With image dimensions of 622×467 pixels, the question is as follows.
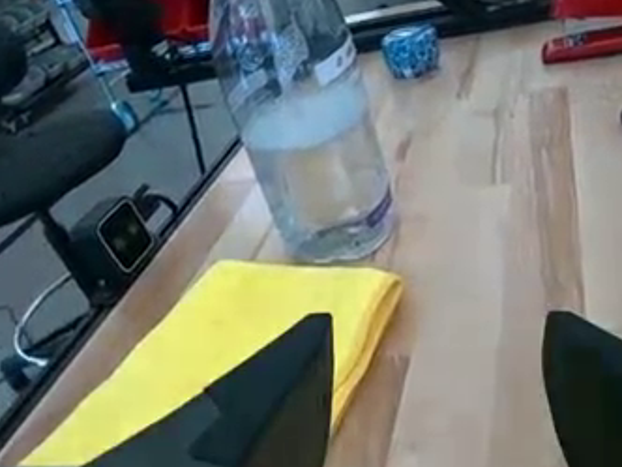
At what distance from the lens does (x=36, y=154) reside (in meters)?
1.554

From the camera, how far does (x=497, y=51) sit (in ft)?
2.131

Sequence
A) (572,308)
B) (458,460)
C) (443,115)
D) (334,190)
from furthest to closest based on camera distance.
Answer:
(443,115) → (334,190) → (572,308) → (458,460)

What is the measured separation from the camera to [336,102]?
0.359 meters

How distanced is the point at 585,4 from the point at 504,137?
189 millimetres

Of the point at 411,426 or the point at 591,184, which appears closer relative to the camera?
the point at 411,426

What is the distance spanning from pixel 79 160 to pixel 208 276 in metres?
1.163

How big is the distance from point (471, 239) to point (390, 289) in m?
0.080

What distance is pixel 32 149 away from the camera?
159.0 centimetres

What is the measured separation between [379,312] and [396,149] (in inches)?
8.98

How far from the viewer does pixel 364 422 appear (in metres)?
0.300

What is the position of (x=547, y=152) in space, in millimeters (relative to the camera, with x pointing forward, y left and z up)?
(447, -182, 62)

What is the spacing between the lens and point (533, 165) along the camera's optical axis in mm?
439

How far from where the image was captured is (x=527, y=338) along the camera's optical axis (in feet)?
1.012

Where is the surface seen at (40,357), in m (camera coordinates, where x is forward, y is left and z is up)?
(1.823, 0.760, -0.352)

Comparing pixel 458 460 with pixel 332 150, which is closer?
pixel 458 460

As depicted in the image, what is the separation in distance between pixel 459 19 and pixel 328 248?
0.471 metres

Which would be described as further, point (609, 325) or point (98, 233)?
point (98, 233)

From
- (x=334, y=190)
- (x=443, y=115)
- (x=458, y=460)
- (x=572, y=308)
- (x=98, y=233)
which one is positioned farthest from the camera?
(x=443, y=115)

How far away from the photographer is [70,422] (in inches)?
13.44

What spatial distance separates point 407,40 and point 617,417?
0.631 metres

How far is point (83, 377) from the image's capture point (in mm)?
399

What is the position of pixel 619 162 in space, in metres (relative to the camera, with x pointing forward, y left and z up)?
(0.408, -0.219, 0.051)
